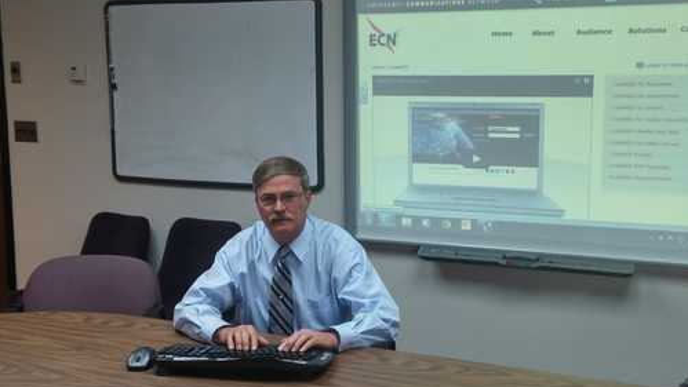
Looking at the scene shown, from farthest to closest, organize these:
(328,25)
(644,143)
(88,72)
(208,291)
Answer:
(88,72), (328,25), (644,143), (208,291)

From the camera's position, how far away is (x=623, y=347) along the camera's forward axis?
9.07 ft

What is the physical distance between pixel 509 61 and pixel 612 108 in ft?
1.43

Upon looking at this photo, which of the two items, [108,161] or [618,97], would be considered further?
[108,161]

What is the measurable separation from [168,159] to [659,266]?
2.27 m

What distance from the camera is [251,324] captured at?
2205 mm

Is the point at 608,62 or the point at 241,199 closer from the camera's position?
the point at 608,62

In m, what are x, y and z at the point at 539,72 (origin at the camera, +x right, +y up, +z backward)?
(0.76, 0.47, -2.71)

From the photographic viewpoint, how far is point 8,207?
3.95 metres

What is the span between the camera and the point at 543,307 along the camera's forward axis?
2877 millimetres

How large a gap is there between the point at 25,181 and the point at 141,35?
109 cm

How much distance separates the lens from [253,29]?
322 cm

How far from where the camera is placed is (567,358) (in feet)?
9.40

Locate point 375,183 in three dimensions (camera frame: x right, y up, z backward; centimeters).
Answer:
(14, 4, -306)

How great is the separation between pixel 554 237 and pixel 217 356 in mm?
1603

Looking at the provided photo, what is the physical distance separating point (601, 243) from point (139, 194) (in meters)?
2.23

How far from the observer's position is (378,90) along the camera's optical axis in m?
2.98

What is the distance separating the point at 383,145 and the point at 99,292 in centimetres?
125

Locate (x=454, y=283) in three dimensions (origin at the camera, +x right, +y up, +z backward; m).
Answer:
(0.47, -0.38, -3.02)

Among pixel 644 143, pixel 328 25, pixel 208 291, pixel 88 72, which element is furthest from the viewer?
pixel 88 72

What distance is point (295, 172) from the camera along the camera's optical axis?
2.10m

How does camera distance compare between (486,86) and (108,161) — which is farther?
(108,161)

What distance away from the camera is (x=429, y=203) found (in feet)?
9.76
